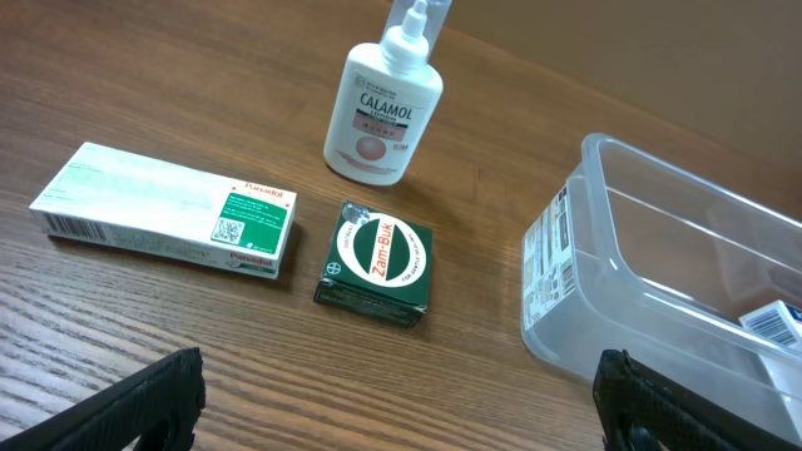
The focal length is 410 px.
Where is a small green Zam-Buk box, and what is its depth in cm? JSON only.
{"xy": [377, 269], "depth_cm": 23.2}
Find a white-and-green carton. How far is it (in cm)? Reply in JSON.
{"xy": [127, 201], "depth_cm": 20.8}
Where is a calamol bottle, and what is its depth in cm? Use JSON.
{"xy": [391, 85], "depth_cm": 24.3}
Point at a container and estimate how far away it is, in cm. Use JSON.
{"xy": [658, 256], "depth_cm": 32.5}
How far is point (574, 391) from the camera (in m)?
0.256
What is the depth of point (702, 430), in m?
0.062
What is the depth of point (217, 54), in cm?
35.3
